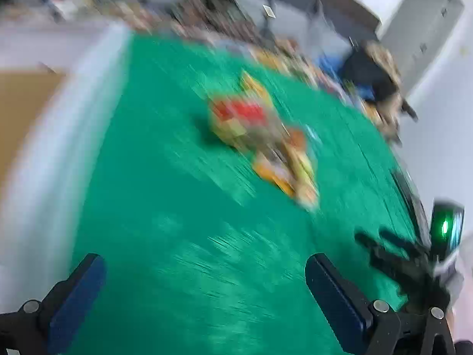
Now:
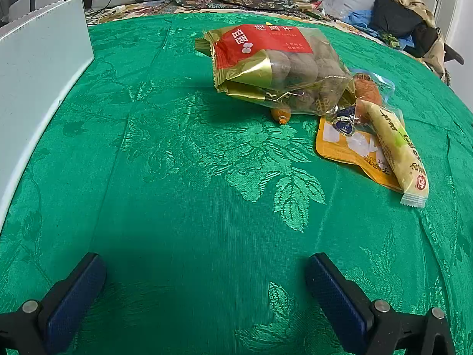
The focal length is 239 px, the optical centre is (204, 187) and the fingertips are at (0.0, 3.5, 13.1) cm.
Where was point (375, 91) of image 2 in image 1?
[302, 140]
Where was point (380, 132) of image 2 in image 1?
[292, 166]
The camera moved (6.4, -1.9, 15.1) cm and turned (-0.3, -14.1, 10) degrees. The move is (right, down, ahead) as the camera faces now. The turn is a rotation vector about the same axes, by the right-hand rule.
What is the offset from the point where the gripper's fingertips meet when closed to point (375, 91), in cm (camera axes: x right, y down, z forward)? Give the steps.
Same point in image 1: (302, 140)
Lens distortion: too large to triangulate
Depth: about 19.6 cm
Right of the camera: about 18.8 cm
Down from the camera: about -10.5 cm
Offset = (right, down, depth) - fingertips = (18.8, -10.5, 19.6) - (0.0, 3.5, 13.1) = (18.8, -14.0, 6.5) cm
Between the fingers? no
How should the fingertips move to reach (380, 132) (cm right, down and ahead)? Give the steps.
Same point in image 1: (292, 166)
Lens distortion: too large to triangulate
Depth: about 15.0 cm
Right of the camera: about 14.3 cm
Down from the camera: about -4.4 cm
Offset = (right, down, depth) - fingertips = (14.3, -4.4, 15.0) - (0.0, 3.5, 13.1) = (14.3, -7.9, 1.9) cm
Between the fingers? no
